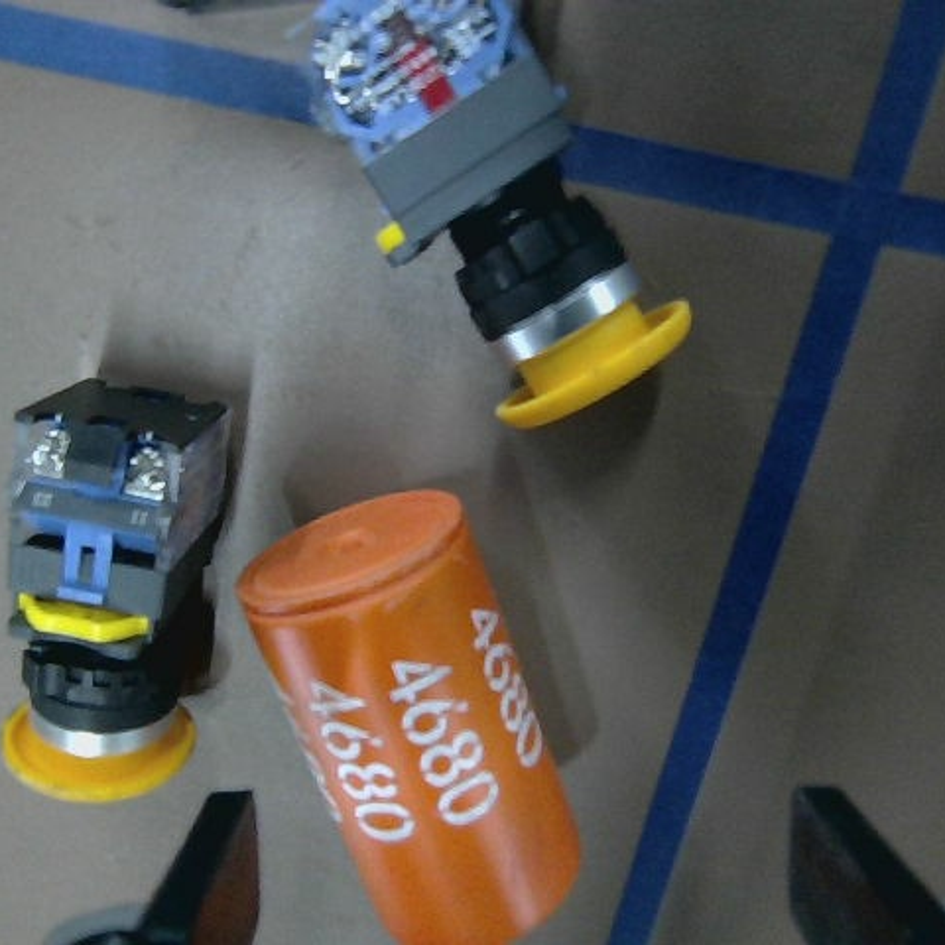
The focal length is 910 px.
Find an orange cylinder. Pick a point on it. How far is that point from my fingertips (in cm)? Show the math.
Where the fingertips would meet: at (528, 803), depth ≈ 16.0 cm
Orange cylinder: at (371, 609), depth ≈ 15.5 cm
Forward = object depth - fingertip depth = 15.5 - 16.0 = -0.5 cm
Right of the fingertips ≈ -2.7 cm
Down from the fingertips ≈ -3.5 cm
Straight-line distance = √(forward² + right² + down²) = √((-0.5)² + (-2.7)² + (-3.5)²) = 4.4 cm
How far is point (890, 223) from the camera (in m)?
0.17
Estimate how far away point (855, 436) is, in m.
0.19
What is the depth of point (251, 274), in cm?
18.1
